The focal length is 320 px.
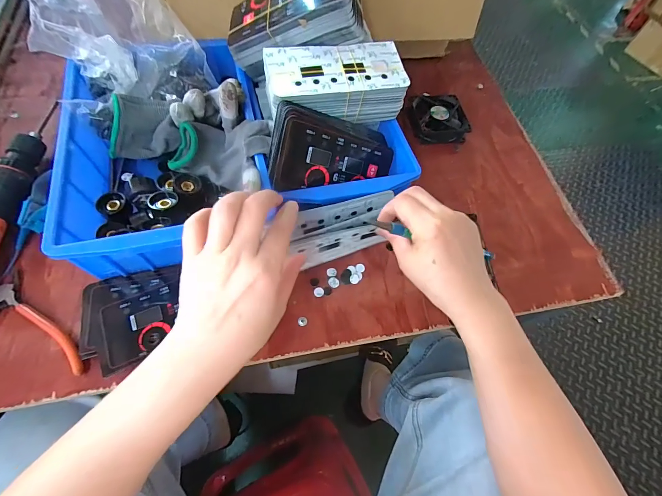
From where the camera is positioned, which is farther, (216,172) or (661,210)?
(661,210)

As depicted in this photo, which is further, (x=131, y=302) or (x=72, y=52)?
(x=72, y=52)

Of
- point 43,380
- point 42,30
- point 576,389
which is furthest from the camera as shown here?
point 576,389

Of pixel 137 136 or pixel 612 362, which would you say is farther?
pixel 612 362

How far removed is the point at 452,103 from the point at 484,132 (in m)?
0.070

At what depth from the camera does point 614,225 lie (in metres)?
1.321

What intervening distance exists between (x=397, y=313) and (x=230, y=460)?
2.647 feet

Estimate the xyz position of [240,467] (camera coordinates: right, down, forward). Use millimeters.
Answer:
(-240, 580, 847)

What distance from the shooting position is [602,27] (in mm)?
2023

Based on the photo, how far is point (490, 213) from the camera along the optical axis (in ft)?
1.447

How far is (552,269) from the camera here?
1.342 ft

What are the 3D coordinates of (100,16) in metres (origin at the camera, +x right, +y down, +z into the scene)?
(-0.266, -0.268, 0.371)

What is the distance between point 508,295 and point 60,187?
49.8 cm

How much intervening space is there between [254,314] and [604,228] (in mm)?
1602

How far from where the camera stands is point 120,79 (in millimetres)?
386

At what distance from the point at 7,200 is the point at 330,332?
389 mm

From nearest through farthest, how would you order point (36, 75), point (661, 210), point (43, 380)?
point (43, 380) < point (36, 75) < point (661, 210)

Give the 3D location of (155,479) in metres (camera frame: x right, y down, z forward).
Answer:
(-0.207, 0.273, 0.379)

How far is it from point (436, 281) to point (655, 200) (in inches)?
69.51

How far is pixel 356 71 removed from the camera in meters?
0.356

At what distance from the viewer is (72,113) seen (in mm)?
355

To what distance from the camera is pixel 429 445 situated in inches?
14.30

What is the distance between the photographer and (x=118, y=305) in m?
0.334
